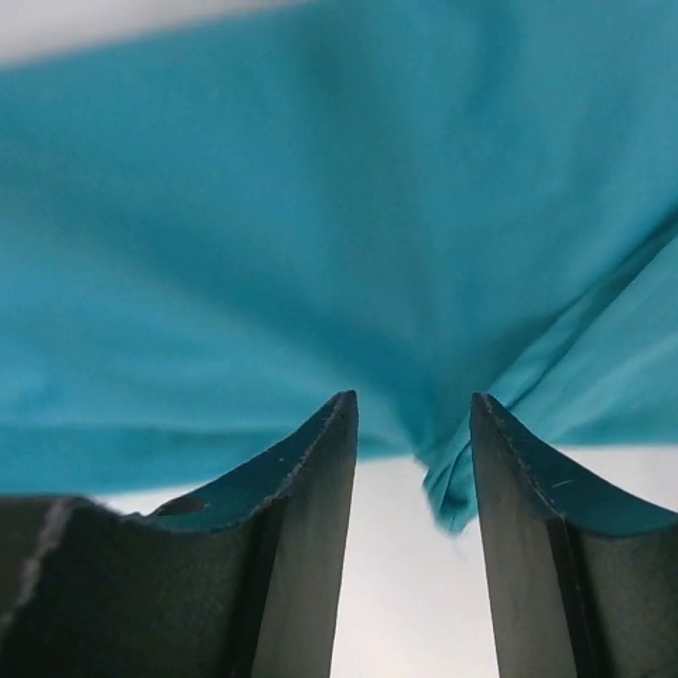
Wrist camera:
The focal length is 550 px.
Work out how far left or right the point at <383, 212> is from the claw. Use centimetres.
left by 1.1
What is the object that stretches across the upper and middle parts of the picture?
It is a piece of teal fabric.
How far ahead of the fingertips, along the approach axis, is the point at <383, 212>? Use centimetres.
8.2
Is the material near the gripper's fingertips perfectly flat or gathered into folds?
Gathered into folds
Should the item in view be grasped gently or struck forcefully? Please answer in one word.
Gently
